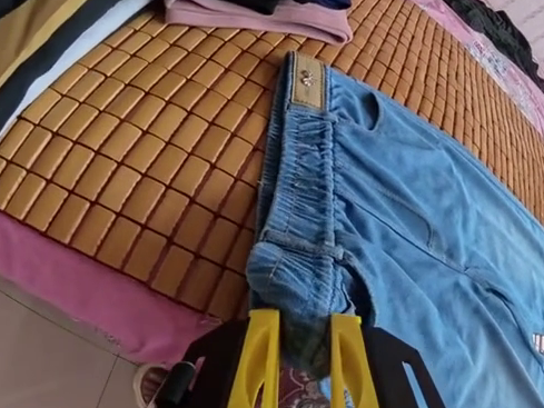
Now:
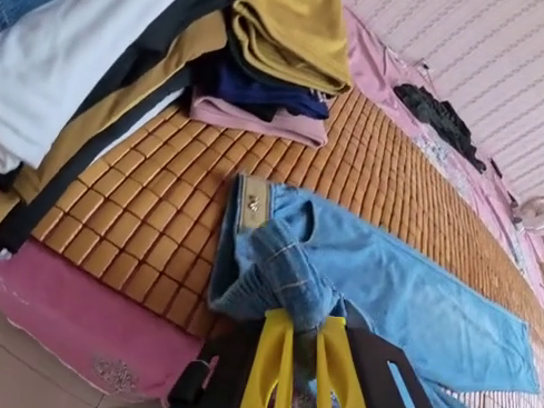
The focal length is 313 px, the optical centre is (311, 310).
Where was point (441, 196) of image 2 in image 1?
[501, 111]
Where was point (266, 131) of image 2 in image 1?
[269, 27]
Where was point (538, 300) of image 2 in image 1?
out of view
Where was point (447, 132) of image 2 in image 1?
[505, 44]
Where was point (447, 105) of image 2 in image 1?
[503, 15]
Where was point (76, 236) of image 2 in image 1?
[20, 186]
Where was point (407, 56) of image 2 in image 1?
out of view
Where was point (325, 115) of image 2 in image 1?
[345, 3]
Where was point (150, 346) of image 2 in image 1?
[112, 307]
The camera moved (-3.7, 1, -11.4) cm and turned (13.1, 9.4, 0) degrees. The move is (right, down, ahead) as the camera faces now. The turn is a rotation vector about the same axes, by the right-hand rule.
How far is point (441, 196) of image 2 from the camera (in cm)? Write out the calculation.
In image 1: (501, 111)
Lens distortion: too large to triangulate
Depth ≈ 97.5 cm
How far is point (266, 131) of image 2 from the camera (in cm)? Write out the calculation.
In image 1: (269, 27)
Lens distortion: too large to triangulate
Depth ≈ 51.9 cm
